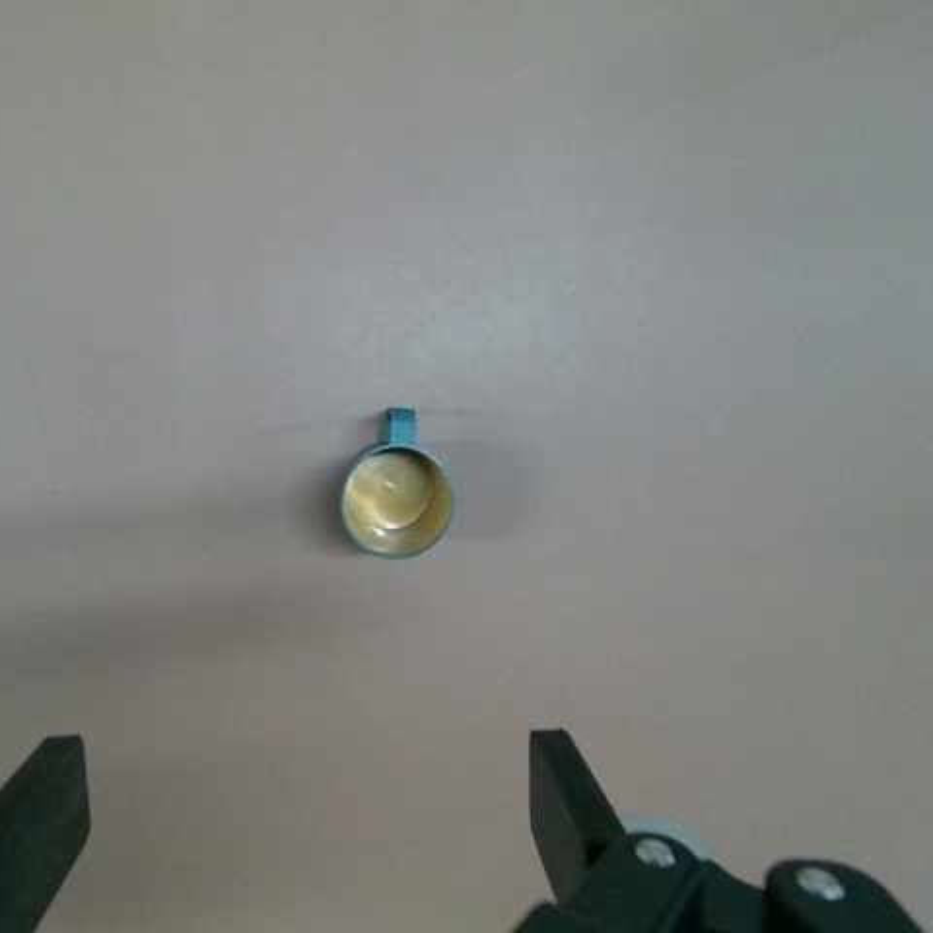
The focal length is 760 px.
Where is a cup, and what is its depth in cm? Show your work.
Pixel: (399, 490)
Endpoints: (340, 514), (440, 462)
Size in pixels = √((440 - 340)² + (514 - 462)²) = 113 px
Physical size ≈ 8.9 cm
Depth = focal length × physical size / size in pixels = 760 × 8.9 / 113 = 59.9 cm
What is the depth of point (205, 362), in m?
0.613
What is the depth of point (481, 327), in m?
0.614
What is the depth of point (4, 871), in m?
0.116
